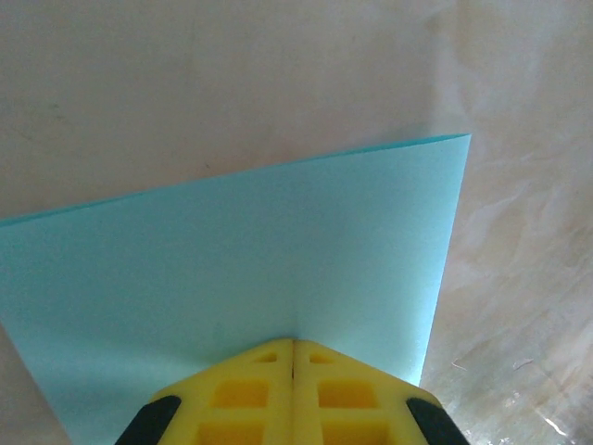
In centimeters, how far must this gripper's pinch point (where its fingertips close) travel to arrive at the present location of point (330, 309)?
1.6

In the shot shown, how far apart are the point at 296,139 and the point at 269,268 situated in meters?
0.03

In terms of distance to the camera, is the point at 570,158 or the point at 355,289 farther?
the point at 570,158

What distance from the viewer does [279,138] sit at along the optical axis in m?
0.07

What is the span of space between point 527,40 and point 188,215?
8.8cm

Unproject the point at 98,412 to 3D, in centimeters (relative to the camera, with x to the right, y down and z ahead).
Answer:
(-4.0, 3.9, 7.5)

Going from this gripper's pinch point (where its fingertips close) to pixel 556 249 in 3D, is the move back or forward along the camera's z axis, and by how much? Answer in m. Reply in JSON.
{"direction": "forward", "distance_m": 0.044}

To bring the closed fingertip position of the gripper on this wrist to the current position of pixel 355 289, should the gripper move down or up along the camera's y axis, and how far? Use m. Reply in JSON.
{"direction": "up", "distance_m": 0.018}

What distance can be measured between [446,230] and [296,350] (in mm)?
53

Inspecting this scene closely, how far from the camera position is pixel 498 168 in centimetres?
10.1

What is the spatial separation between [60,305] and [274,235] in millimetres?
41

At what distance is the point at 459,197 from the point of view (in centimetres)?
9.9

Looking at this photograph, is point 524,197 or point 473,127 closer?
point 473,127

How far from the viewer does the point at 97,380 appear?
7.2 centimetres

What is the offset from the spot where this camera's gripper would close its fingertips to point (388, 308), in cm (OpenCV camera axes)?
(2.7, -1.1, 1.1)

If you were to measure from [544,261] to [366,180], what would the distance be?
0.331 ft

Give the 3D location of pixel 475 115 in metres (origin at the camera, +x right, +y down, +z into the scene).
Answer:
(0.045, -0.027, 0.088)

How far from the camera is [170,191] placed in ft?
0.20

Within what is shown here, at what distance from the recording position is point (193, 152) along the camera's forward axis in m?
0.06

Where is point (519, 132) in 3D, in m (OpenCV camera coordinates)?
(0.062, -0.026, 0.098)

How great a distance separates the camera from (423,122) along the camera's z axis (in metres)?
0.08

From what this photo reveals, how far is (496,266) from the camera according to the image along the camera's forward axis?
0.401 ft

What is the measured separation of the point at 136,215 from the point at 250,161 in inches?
0.87

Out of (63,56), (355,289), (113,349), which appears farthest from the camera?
(355,289)

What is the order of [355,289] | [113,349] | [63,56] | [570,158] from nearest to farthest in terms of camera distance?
[63,56] → [113,349] → [355,289] → [570,158]

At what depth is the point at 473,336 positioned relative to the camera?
5.38 inches

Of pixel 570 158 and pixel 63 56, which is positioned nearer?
pixel 63 56
